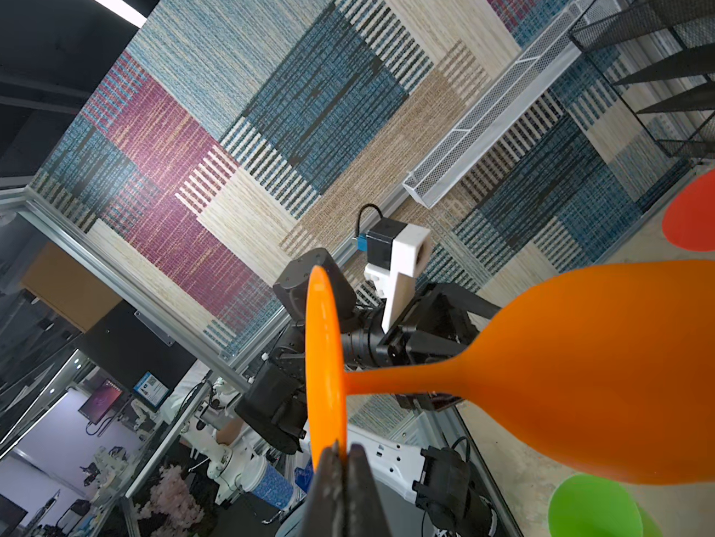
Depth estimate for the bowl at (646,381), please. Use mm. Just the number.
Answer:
122
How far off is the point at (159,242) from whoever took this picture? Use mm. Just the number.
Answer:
745
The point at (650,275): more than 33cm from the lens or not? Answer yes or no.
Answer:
no
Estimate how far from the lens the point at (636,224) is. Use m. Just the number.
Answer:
0.80
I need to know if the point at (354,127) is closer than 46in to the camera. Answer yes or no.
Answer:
yes
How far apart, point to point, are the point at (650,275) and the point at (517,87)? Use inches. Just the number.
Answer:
27
